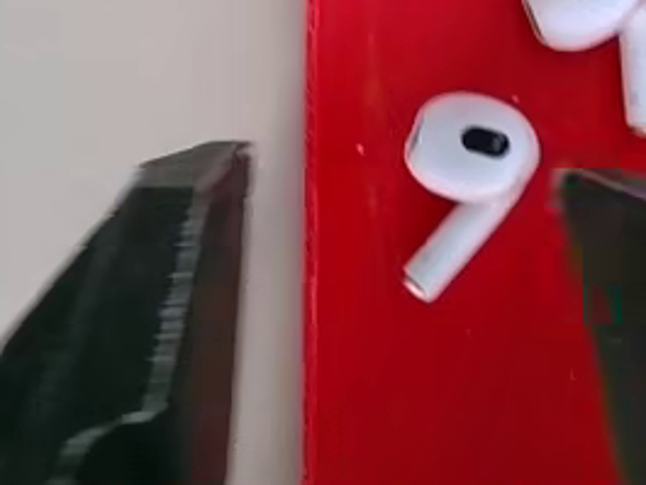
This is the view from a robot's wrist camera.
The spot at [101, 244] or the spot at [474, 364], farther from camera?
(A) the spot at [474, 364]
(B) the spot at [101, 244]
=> (A)
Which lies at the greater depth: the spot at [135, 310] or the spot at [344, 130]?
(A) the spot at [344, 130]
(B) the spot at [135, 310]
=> (A)
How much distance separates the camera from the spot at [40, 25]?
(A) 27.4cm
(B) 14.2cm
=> (B)
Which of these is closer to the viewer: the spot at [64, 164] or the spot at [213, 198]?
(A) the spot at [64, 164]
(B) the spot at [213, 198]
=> (B)
